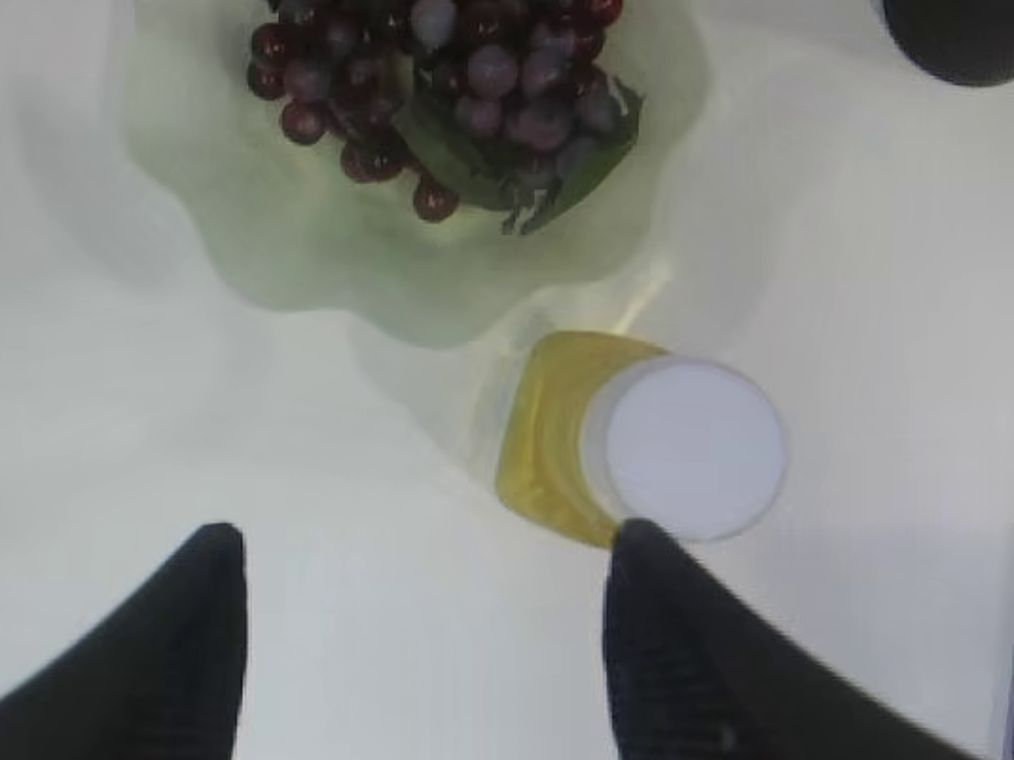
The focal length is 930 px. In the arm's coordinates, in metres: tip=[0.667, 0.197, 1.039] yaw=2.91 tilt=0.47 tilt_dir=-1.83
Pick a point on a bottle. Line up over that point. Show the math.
Bottle: pixel (624, 429)
Spot straight below the gripper: (407, 478)
Offset right in the image ≈ 0.042 m
Offset up in the image ≈ 0.020 m
Image right, in the arm's axes = (cos(yaw), sin(yaw)) = (cos(2.91), sin(2.91)) = (-0.973, 0.230)
Image up, in the arm's axes = (-sin(yaw), cos(yaw)) = (-0.230, -0.973)
Move = offset right × image right + offset up × image up = 0.042 × (-0.973, 0.230) + 0.020 × (-0.230, -0.973) = (-0.045, -0.010) m
Target = tip + move = (0.667, 0.197) + (-0.045, -0.010) = (0.622, 0.187) m
Distance to move = √((-0.045)² + (-0.010)²) = 0.046 m
Already lined up (within 0.02 m)? 0.046 ≥ 0.02, so no
